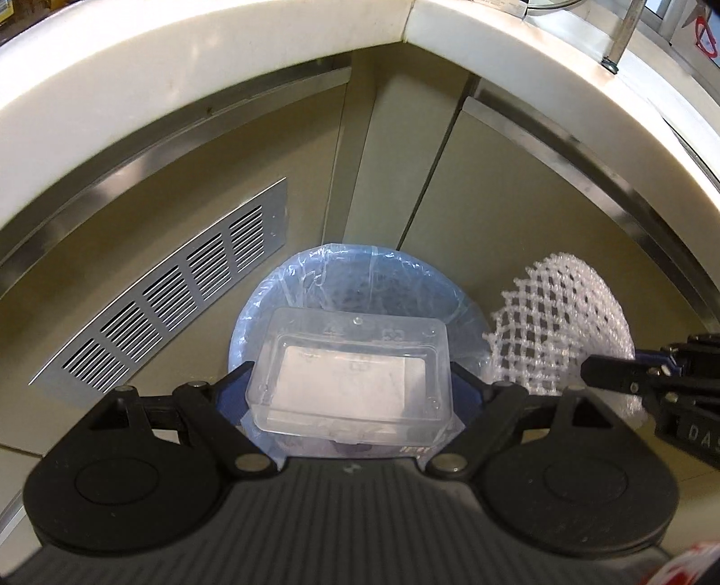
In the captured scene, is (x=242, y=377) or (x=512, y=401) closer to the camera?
(x=512, y=401)

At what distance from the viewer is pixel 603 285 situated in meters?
0.159

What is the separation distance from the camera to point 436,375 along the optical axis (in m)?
0.129

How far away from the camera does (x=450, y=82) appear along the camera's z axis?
0.205 m

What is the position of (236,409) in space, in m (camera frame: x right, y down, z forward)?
(-0.042, 0.045, 0.111)

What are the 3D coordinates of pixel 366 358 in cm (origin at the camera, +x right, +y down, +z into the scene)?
(0.7, 3.0, 13.6)

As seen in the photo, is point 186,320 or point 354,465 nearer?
point 354,465

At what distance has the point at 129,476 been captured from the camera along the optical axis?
4.8 cm

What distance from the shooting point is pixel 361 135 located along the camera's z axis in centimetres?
28.0

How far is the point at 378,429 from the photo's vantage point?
114 mm

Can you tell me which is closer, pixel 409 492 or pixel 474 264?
pixel 409 492

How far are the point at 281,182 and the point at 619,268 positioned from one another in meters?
0.265

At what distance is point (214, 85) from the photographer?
0.107 meters

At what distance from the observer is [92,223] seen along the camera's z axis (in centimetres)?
11.9

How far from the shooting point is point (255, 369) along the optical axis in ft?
0.427

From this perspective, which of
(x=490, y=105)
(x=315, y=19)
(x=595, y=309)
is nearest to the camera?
(x=315, y=19)

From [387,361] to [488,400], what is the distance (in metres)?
0.049

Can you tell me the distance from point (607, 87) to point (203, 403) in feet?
0.905

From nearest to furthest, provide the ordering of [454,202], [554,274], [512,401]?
[512,401] < [554,274] < [454,202]

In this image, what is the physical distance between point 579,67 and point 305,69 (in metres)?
0.183

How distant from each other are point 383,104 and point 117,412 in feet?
0.914

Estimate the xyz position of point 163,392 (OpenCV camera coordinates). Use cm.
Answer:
(-17.1, 9.7, 26.0)

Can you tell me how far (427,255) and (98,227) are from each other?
29.3 centimetres
